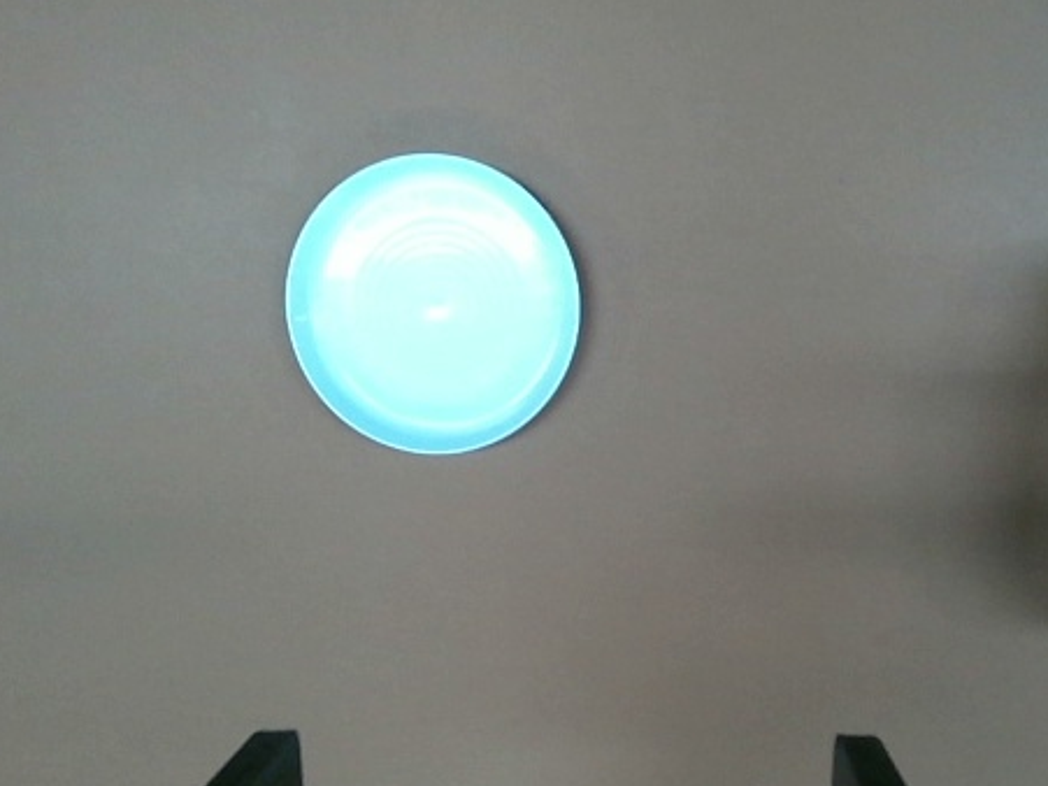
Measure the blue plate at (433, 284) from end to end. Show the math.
Actual span ≈ 18.4 cm
Opposite edges: (433, 154), (433, 452)
Span in the image = 452 − 154 = 298 px
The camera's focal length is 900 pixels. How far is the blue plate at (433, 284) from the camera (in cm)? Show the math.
Distance = focal length × actual span ÷ span in the image = 900 × 18.4 ÷ 298 = 55.6 cm
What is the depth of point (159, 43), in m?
0.553
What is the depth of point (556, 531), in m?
0.599
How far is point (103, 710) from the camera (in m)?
0.635
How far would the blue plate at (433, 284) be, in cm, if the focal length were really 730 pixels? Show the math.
Distance = focal length × actual span ÷ span in the image = 730 × 18.4 ÷ 298 = 45.1 cm
